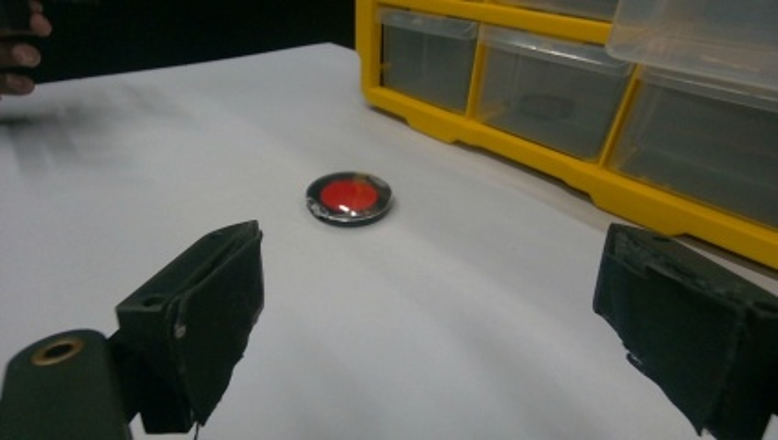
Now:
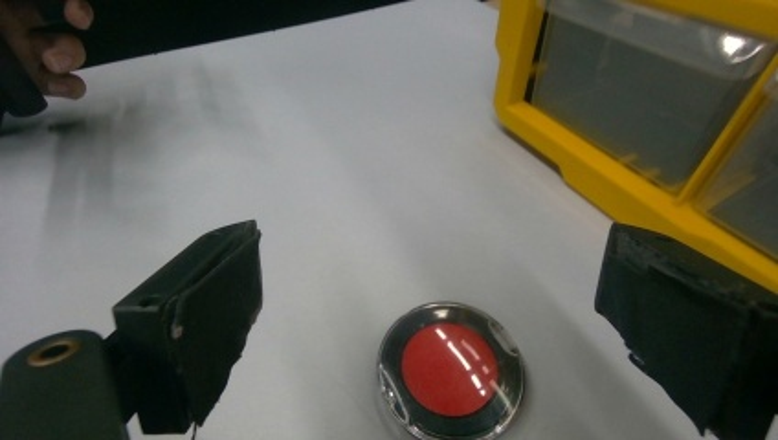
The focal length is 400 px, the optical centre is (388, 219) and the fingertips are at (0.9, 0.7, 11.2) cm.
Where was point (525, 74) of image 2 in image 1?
[377, 69]
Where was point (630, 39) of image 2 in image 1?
[439, 32]
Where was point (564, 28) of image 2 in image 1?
[394, 35]
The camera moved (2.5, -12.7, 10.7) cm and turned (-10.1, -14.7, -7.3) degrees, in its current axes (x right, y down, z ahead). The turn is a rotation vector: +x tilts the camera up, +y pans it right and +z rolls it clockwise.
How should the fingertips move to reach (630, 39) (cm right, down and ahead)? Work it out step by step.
Match in image 1: (439, 32)
Lens distortion: small
Without the rotation = (439, 32) rotated by (10.1, 14.7, 7.3) degrees = (596, -67)
Disparity in y = -67 - 39 = -106 px
Pixels from centre = -67 - 219 = -286 px
Depth = (focal length * move down - pixels from centre * move ahead) / disparity = (400 * (-12.7) - (-286) * 10.7) / (-106) = (-5080 - (-3060.2)) / (-106) = -2019.8 / (-106) = 19.1 cm
Right of the camera ~ 11.7 cm
Down from the camera ~ -8.7 cm
From the fingertips = (right, down, depth) - fingertips = (11.7, -8.7, 19.1) - (0.9, 0.7, 11.2) = (10.8, -9.4, 7.9) cm
Between the fingers? no
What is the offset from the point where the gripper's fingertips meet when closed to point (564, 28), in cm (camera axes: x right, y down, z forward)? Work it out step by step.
Match in image 1: (394, 35)
Lens distortion: small
Without the rotation = (394, 35) rotated by (10.1, 14.7, 7.3) degrees = (539, -61)
Disparity in y = -61 - 28 = -89 px
Pixels from centre = -61 - 219 = -280 px
Depth = (focal length * move down - pixels from centre * move ahead) / disparity = (400 * (-12.7) - (-280) * 10.7) / (-89) = (-5080 - (-2996)) / (-89) = -2084 / (-89) = 23.4 cm
Right of the camera ~ 10.4 cm
Down from the camera ~ -11.3 cm
From the fingertips = (right, down, depth) - fingertips = (10.4, -11.3, 23.4) - (0.9, 0.7, 11.2) = (9.5, -12.0, 12.2) cm
Between the fingers? no
